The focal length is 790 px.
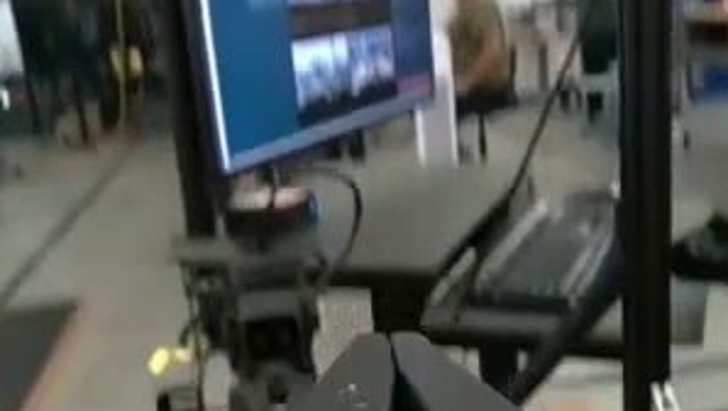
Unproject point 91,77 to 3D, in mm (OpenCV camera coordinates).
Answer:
(-1997, -934, 5718)

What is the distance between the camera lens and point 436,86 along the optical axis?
166.1 centimetres

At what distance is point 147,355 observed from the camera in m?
3.177

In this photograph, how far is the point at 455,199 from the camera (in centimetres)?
135.0

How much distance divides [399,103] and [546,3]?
413.5 centimetres

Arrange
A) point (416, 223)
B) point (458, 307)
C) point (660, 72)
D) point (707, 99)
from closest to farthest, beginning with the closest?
point (660, 72) → point (458, 307) → point (416, 223) → point (707, 99)

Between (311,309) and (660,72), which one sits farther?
(660,72)

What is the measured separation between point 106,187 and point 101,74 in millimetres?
824

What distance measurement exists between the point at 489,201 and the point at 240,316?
2.619 feet

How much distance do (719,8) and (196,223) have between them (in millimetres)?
4963

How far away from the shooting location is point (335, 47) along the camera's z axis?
1304mm

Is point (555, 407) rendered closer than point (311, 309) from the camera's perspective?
No

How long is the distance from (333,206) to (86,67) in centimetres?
490.1

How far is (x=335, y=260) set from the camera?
3.585 ft

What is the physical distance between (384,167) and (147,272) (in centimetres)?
289.9

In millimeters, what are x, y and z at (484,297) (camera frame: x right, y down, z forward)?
(159, 123, 1061)

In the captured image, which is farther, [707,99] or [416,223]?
[707,99]

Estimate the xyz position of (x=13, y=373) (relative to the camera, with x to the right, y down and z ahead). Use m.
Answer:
(-1.432, 0.681, 3.109)

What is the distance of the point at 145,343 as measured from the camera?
129.65 inches

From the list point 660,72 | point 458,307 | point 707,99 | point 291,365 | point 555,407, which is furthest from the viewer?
point 707,99

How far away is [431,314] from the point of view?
1076 millimetres

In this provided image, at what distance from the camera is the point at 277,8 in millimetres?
1163

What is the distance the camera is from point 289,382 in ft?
1.889
